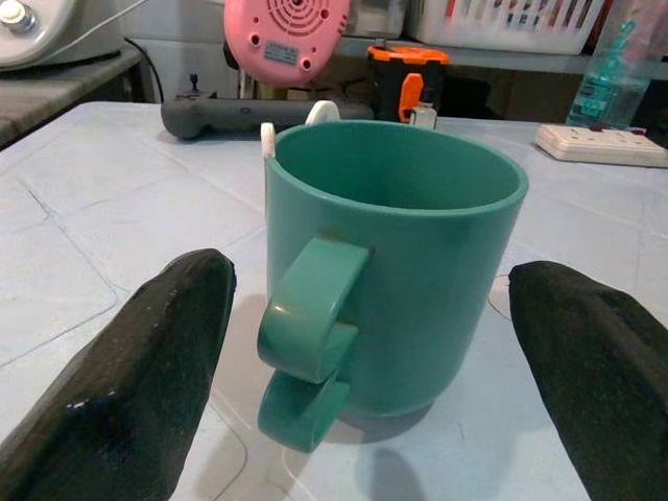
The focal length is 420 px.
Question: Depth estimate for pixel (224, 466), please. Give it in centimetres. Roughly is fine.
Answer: 14 centimetres

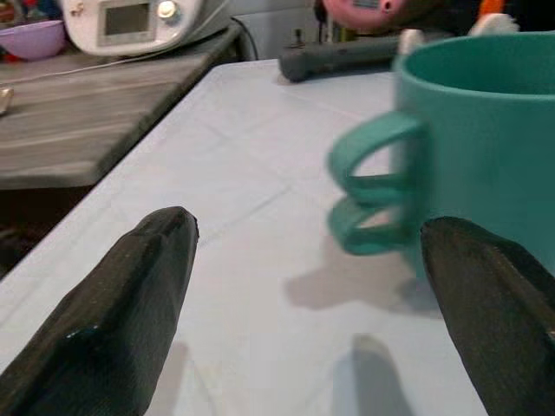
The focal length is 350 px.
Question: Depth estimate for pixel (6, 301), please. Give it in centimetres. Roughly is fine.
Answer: 19 centimetres

